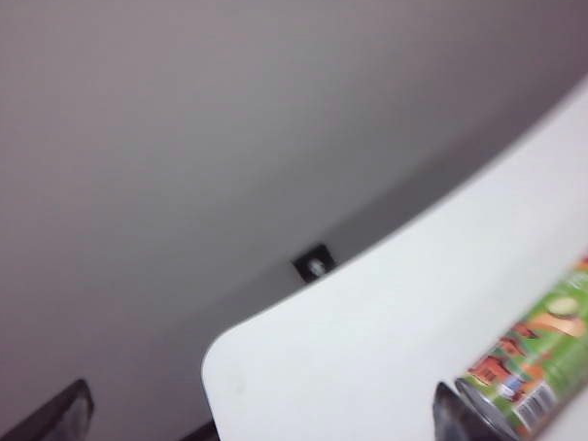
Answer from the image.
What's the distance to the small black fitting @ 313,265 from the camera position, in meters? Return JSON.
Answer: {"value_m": 1.040}
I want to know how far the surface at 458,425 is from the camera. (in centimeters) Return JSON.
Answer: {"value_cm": 8.1}
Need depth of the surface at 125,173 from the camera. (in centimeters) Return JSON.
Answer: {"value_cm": 74.1}
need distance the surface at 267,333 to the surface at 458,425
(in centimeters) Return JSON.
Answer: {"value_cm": 48.2}
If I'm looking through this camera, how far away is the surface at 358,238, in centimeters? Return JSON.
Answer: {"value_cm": 106.1}
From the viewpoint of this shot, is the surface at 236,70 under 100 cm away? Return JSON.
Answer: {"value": true}
